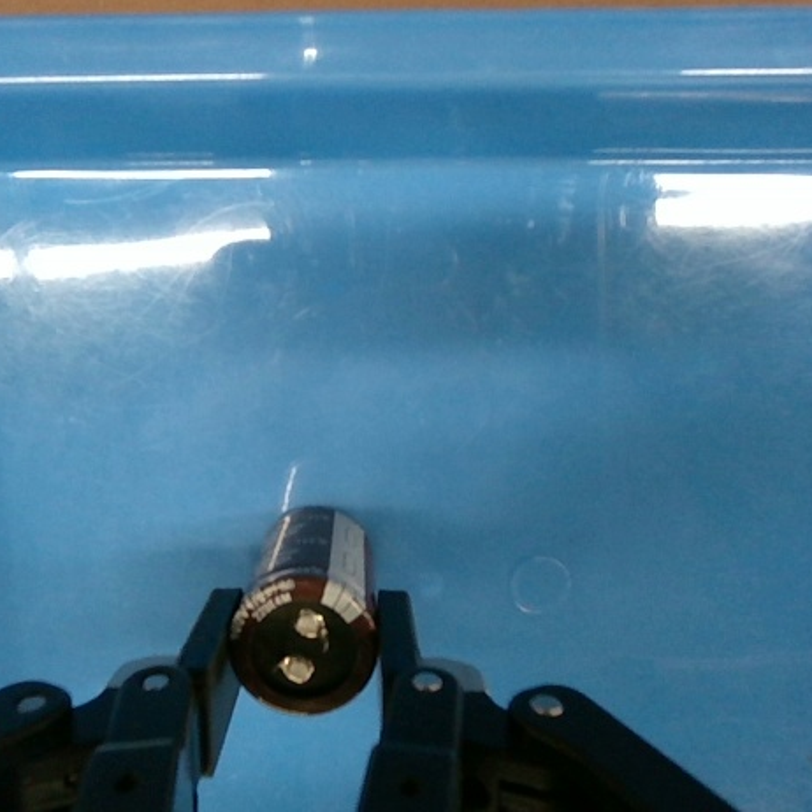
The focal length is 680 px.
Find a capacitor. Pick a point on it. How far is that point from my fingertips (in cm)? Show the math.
Where the fingertips would meet: pixel (307, 655), depth ~ 16.4 cm
Capacitor: pixel (303, 623), depth ~ 13.6 cm
Ahead = object depth - fingertip depth = 13.6 - 16.4 = -2.8 cm
Right of the fingertips ~ 0.1 cm
Down from the fingertips ~ -1.7 cm
Distance = sqrt(ahead**2 + right**2 + down**2) = sqrt((-2.8)**2 + 0.1**2 + (-1.7)**2) = 3.3 cm
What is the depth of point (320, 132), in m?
0.153
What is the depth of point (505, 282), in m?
0.168
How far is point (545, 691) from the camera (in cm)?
11.2
